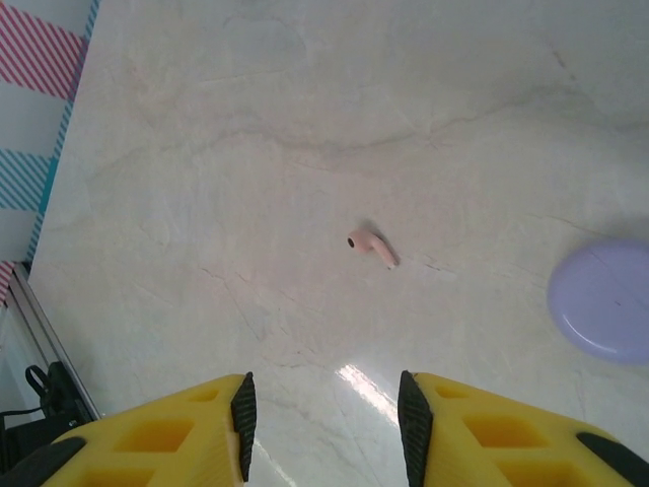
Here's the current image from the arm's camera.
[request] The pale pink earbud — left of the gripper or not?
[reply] nope
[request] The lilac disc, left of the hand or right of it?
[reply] right
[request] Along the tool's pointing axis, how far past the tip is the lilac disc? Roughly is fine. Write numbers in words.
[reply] six centimetres
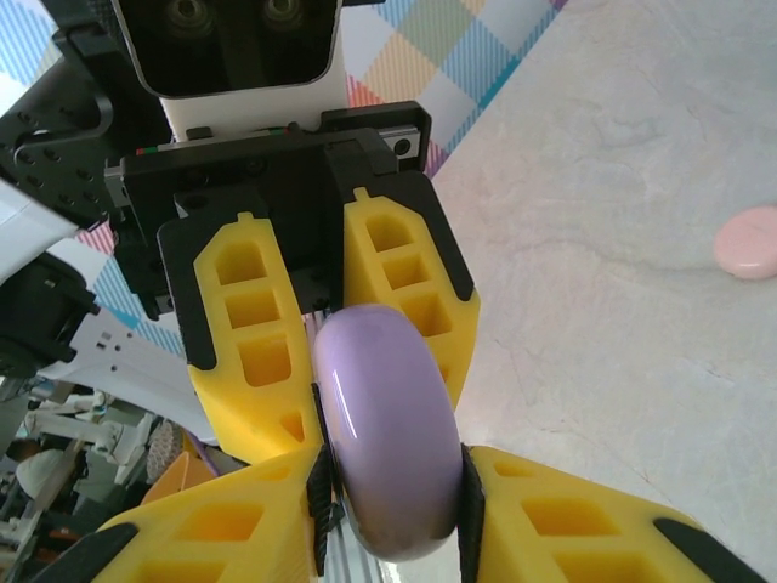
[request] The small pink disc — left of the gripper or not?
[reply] nope
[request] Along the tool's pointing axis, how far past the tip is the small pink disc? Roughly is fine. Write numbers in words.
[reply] twenty-two centimetres
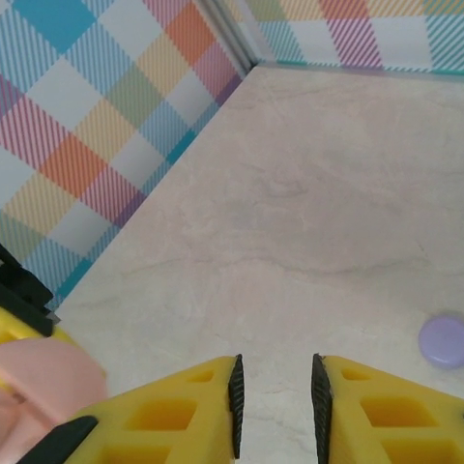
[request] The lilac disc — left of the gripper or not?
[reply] nope
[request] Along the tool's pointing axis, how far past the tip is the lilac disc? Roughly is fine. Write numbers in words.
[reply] twenty centimetres
